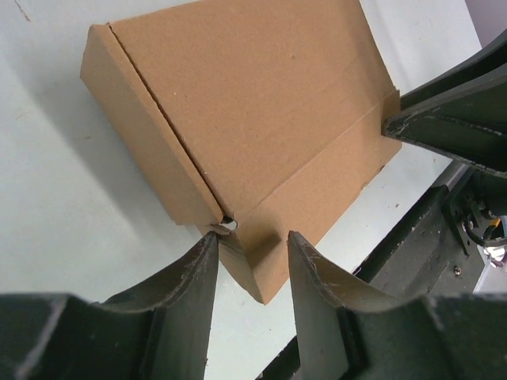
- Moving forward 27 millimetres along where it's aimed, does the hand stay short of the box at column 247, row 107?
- Yes
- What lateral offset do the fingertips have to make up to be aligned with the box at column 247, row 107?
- Roughly 2 millimetres to the left for the box at column 247, row 107.
